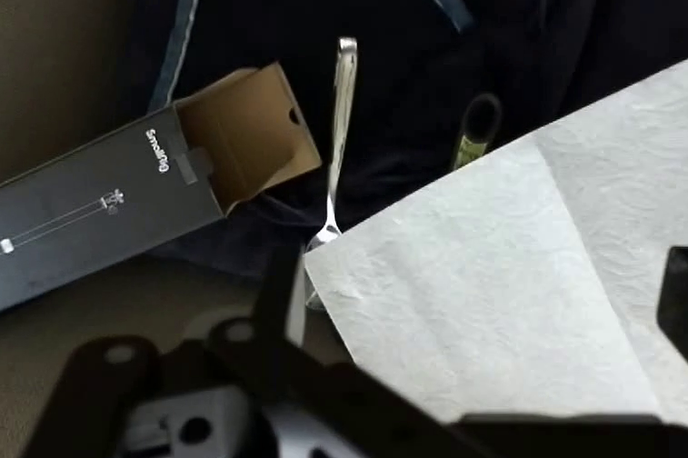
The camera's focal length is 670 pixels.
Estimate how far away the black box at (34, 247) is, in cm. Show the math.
Real span: about 8.7 cm
Opposite edges: (4, 182), (54, 287)
Apparent span = sqrt((54 - 4)^2 + (287 - 182)^2) = 116 px
Distance from the camera = focal length * real span / apparent span = 670 * 8.7 / 116 = 50.2 cm
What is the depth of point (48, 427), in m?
0.090
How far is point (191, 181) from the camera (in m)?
0.462
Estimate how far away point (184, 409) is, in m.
0.111
